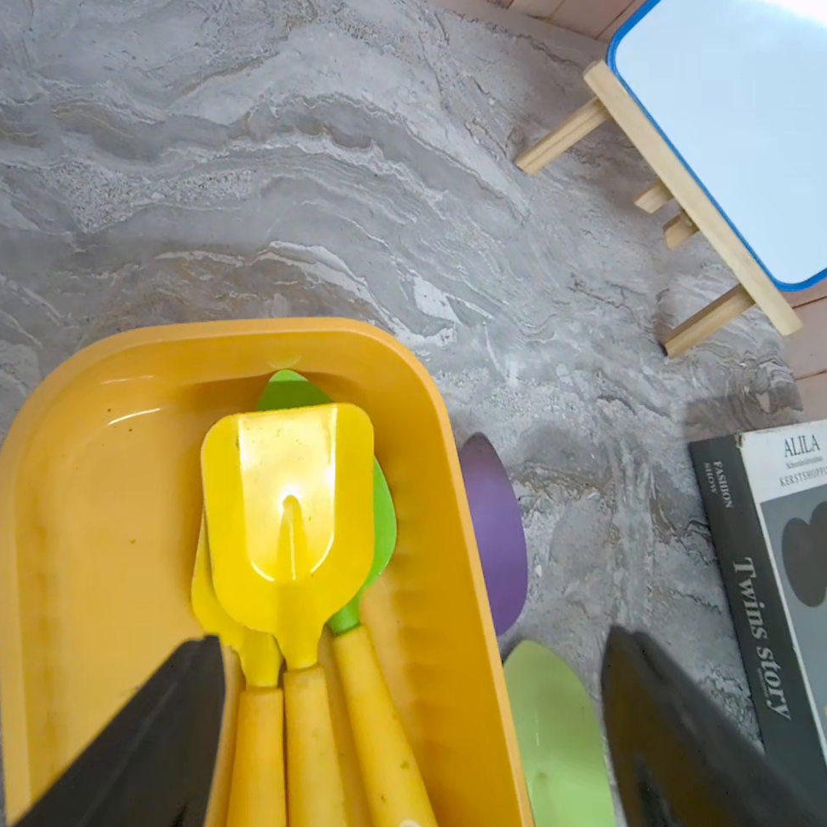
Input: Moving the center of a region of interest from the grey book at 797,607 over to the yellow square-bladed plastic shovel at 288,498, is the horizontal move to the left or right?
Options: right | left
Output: left
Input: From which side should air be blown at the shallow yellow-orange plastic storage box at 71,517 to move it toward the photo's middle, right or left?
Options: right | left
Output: left
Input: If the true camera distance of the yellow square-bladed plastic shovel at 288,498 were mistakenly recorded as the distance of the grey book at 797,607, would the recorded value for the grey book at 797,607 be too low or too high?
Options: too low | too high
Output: too low
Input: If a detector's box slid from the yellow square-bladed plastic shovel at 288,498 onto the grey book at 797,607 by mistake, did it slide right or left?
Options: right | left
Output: right
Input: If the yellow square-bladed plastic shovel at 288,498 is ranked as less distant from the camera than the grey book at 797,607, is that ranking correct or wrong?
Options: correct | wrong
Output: correct
